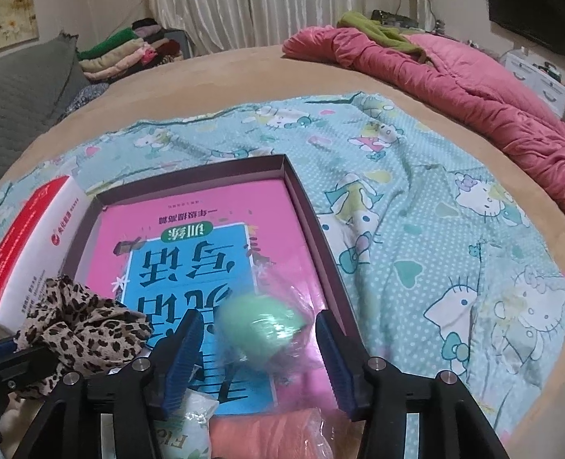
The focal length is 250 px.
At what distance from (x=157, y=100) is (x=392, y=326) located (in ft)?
2.44

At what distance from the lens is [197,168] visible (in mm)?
252

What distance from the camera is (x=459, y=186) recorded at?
254 mm

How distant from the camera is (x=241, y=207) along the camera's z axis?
243mm

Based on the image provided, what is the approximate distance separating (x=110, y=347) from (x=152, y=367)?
5.9cm

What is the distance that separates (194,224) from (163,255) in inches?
1.65

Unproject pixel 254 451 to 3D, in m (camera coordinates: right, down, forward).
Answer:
(-0.009, 0.081, 0.066)

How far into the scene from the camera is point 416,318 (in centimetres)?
15.7

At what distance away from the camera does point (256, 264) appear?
0.644 ft

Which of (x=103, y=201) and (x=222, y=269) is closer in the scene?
(x=222, y=269)

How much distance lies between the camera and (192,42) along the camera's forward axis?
1919mm

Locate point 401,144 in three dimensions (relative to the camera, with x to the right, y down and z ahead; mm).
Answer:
(164, -118, 305)

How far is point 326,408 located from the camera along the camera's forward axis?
0.12 meters

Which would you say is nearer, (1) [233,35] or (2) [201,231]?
(2) [201,231]

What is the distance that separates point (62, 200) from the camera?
0.581 ft

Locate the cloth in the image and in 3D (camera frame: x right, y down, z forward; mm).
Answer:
[78,325], at (-116, 53, 102)

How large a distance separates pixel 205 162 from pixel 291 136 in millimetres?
128

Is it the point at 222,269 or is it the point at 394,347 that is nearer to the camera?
the point at 394,347

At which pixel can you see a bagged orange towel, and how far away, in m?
(267, 452), 0.063 m

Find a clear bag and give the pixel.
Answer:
(258, 329)
